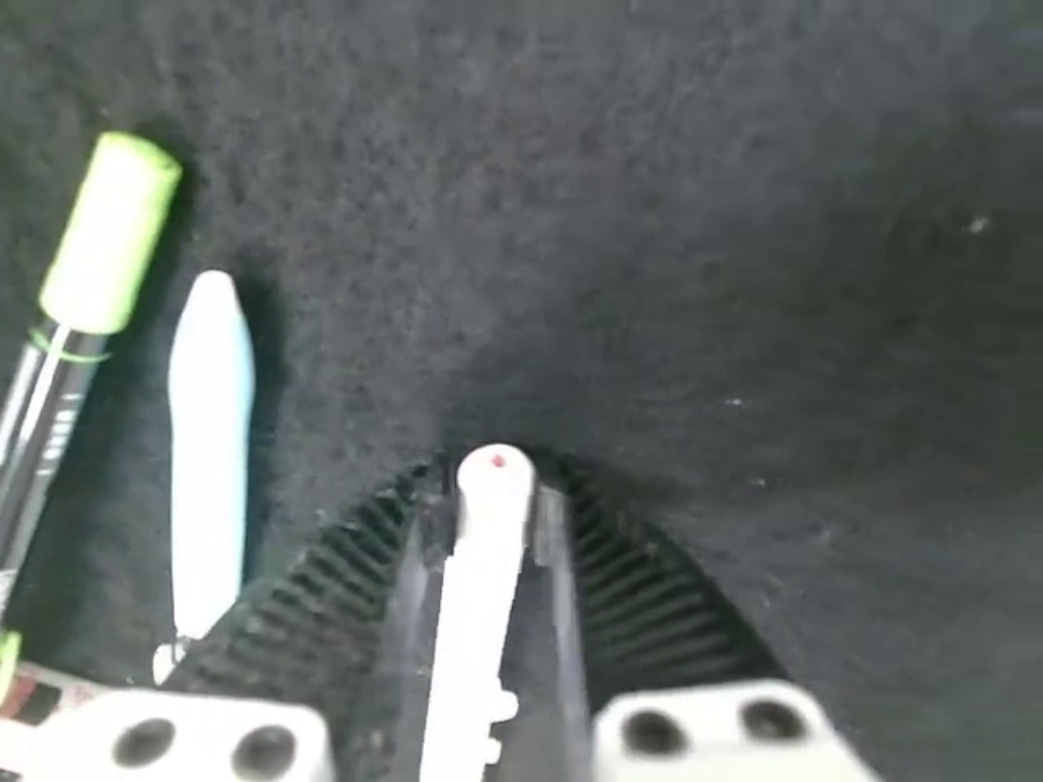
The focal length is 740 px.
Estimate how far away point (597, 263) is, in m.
0.10
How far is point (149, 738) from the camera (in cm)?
7.5
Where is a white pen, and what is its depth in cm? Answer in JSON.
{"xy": [212, 354], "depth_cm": 10.7}
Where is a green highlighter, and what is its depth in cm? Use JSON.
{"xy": [100, 267], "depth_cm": 10.1}
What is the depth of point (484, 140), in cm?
9.2
